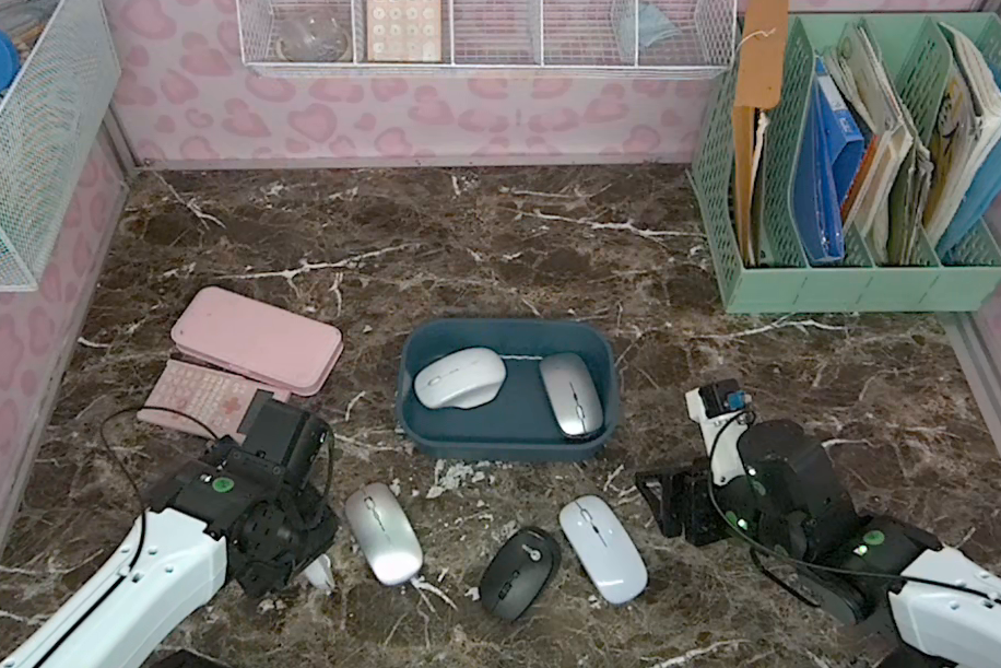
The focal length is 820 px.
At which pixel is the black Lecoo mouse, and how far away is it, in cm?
(515, 576), 82.5 cm
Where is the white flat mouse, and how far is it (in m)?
(599, 537), 0.856 m
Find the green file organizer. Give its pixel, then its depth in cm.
(854, 163), 96.7 cm
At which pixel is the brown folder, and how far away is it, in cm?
(761, 85), 83.5 cm
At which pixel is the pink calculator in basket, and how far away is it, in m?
(404, 9), 0.961 m
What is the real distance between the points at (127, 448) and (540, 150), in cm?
70.4
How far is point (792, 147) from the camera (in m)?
1.02
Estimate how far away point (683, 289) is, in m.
1.08
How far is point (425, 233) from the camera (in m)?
1.15
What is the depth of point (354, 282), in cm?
109.6
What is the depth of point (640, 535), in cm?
87.7
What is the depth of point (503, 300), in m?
1.07
